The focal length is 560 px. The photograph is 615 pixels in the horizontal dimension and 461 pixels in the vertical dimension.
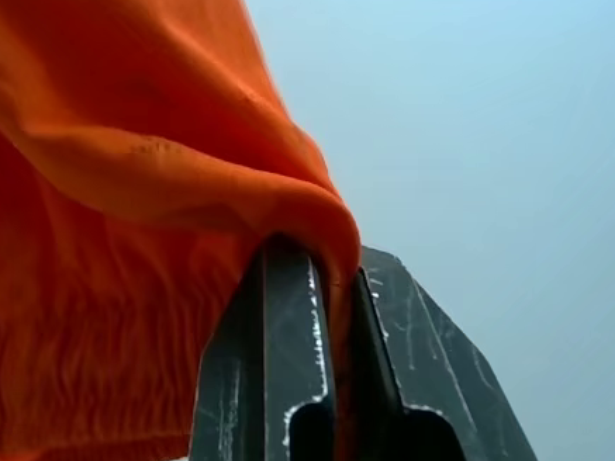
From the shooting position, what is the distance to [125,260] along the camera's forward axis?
10.3 centimetres

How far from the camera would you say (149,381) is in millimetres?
102

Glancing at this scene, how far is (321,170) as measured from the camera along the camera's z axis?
86 mm

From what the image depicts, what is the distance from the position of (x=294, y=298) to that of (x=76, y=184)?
40 mm

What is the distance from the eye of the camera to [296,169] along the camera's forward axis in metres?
0.084

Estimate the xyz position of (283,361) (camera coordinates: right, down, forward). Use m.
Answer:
(-0.003, 0.015, 0.064)

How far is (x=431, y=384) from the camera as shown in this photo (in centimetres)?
6.4

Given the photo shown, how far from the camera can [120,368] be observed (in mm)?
104

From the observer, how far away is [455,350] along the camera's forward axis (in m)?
0.070

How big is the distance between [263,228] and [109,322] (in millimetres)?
44

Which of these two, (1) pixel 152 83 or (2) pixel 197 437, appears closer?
(2) pixel 197 437

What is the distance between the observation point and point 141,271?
0.102m

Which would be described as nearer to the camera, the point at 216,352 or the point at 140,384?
the point at 216,352

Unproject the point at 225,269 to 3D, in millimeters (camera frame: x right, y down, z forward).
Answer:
(-15, 7, 100)

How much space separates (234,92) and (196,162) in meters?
0.014

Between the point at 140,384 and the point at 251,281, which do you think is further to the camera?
the point at 140,384

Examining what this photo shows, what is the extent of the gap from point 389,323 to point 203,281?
4.2 cm

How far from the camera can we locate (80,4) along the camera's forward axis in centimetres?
8.4

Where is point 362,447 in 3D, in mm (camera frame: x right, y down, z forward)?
(7, 27, 69)

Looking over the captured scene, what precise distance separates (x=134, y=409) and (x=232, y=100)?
0.197 ft

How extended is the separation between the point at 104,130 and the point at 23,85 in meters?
0.016
